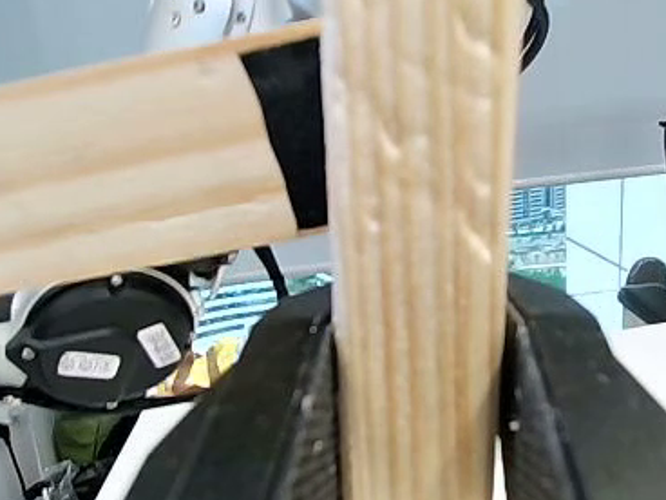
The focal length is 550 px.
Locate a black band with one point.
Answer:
[292,133]

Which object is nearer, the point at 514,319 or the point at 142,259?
the point at 514,319

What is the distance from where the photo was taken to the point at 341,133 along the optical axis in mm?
70

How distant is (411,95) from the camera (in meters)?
0.07

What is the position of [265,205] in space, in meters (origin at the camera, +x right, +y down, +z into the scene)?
(-0.012, -0.008, 0.102)

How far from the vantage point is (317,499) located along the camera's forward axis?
0.219ft

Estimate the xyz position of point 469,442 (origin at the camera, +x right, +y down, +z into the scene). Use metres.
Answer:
(0.019, 0.027, 0.076)

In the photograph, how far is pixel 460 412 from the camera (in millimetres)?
75

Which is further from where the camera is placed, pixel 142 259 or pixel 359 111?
pixel 142 259

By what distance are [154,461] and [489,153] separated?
0.05m

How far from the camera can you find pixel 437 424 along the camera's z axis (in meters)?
0.08

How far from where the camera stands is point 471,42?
65mm

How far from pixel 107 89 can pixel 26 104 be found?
1.4 centimetres

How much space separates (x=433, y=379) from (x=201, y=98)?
0.06 m

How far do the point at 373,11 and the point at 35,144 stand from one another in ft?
0.22

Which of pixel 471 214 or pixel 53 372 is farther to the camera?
pixel 53 372

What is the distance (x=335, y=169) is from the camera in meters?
0.07

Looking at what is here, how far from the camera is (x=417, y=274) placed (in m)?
0.07
